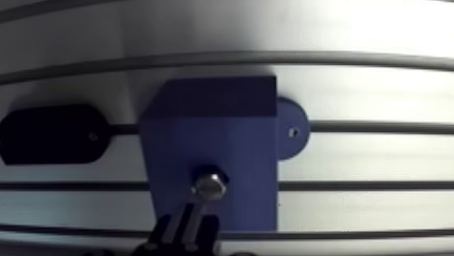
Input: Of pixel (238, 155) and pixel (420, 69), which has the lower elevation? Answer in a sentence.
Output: The one that's lower is pixel (420, 69).
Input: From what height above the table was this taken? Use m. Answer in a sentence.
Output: The camera is 0.258 meters above the table.
